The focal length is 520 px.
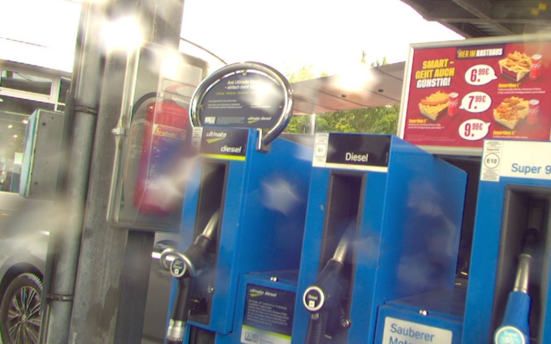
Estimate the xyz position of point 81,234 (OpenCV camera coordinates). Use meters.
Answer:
(-1.35, 0.43, 3.76)

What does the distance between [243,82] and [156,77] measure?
72cm

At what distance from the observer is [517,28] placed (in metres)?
1.15

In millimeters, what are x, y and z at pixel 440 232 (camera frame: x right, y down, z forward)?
(474, 166, 1455)

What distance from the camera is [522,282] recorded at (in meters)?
2.15

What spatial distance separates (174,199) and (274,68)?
717 millimetres

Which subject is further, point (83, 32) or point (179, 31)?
point (83, 32)

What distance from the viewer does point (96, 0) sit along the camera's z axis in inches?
82.9

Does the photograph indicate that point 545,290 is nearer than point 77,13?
Yes

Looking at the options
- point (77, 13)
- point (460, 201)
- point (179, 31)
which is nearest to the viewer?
point (460, 201)

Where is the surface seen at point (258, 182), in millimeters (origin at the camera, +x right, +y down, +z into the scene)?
(-43, 26, 1377)

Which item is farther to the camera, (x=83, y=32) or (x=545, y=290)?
(x=83, y=32)

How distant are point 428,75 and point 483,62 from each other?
268mm

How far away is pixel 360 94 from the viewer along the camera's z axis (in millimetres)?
14179

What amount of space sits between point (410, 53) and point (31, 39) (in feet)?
46.6

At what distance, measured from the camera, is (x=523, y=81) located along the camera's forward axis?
1312 millimetres

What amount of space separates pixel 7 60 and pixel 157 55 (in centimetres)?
1336

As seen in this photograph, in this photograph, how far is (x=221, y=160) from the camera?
1.42 m

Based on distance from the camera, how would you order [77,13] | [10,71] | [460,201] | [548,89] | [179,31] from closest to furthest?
[548,89]
[460,201]
[179,31]
[77,13]
[10,71]

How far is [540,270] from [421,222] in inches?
45.1

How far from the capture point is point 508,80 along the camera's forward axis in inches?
49.3

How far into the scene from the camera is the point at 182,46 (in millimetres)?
1975

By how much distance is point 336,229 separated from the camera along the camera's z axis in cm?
173
